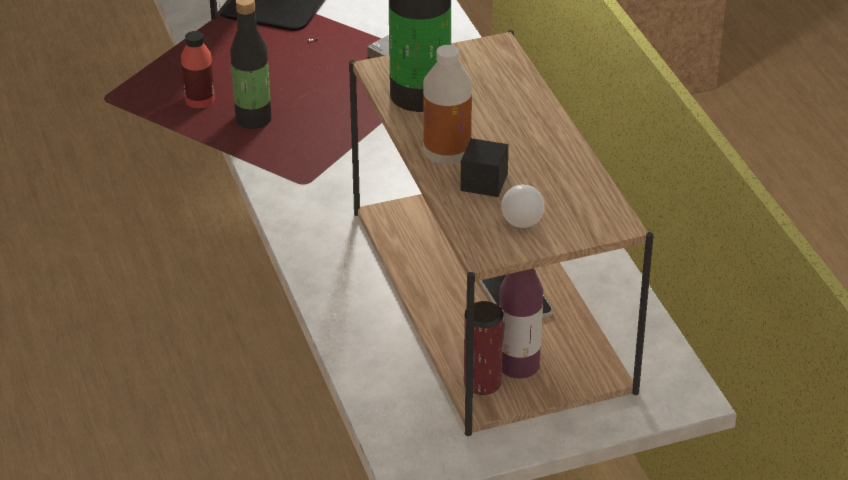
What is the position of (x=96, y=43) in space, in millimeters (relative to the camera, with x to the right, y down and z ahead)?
(-804, -482, 4794)

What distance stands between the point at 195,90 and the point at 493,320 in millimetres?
859

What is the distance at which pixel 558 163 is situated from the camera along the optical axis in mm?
2685

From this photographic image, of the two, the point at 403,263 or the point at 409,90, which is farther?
the point at 403,263

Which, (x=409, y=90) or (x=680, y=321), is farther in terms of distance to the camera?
(x=680, y=321)

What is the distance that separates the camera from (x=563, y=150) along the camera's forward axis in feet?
8.89

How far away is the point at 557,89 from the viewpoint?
3.67 m

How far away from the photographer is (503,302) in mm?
2677

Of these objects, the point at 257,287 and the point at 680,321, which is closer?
the point at 680,321

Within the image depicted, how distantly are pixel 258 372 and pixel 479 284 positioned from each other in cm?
106.8

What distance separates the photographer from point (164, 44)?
4.79 meters

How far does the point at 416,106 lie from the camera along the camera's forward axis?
277.6 cm

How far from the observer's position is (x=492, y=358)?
2677 mm

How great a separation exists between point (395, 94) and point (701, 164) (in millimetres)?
581

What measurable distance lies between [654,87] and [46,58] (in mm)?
2012

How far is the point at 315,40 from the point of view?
344.0 centimetres

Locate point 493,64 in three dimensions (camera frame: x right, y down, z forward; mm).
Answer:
(102, -258, 2875)
